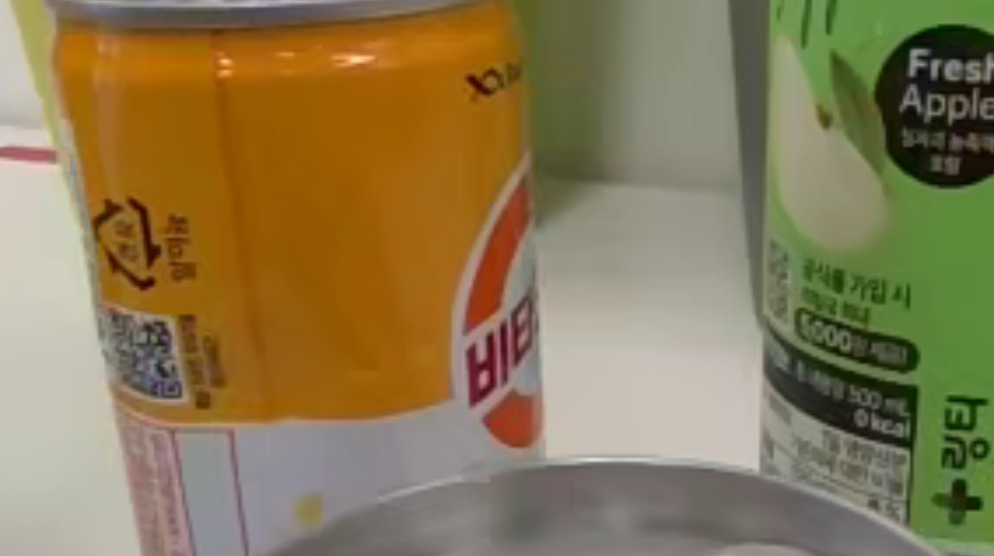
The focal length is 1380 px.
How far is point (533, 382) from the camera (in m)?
0.173
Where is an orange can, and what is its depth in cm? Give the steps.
Position in the image: (306, 236)
Edge pixels: (97, 295), (531, 218)
Size in pixels = sqrt((531 - 97)**2 + (295 - 218)**2) = 441 px
True size ~ 4.9 cm
Depth = focal length * true size / size in pixels = 1380 * 4.9 / 441 = 15.3 cm
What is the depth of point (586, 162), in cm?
55.3
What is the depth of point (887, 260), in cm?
17.7
